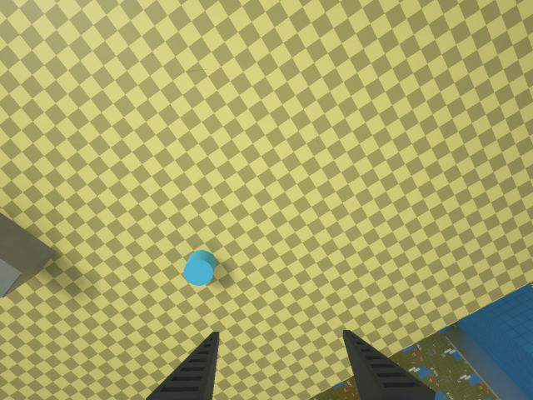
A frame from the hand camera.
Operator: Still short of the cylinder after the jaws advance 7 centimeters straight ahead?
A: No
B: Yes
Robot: B
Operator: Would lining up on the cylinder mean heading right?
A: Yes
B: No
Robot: B
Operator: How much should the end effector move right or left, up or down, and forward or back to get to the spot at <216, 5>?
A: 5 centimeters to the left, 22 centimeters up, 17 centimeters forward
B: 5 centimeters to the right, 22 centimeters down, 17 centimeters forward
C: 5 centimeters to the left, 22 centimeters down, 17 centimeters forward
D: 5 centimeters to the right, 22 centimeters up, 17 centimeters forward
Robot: A
